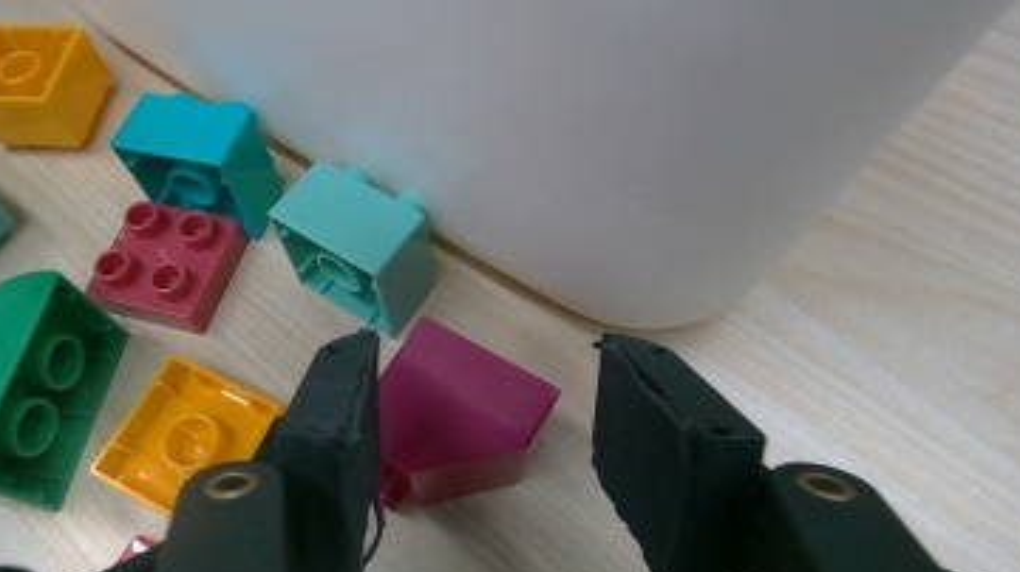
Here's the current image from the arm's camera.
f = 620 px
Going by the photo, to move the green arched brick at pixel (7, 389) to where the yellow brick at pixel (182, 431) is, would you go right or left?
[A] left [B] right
[B] right
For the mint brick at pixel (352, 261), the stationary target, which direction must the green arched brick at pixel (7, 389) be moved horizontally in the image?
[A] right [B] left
[A] right
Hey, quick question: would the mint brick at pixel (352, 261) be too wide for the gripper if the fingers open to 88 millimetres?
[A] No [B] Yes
[A] No
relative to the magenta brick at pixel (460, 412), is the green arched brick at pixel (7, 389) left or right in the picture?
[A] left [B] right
[A] left
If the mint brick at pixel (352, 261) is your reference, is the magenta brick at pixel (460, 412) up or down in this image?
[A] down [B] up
[A] down
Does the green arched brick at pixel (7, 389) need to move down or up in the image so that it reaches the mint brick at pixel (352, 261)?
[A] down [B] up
[B] up
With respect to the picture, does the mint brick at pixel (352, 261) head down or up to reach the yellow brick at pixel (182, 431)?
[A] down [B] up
[A] down
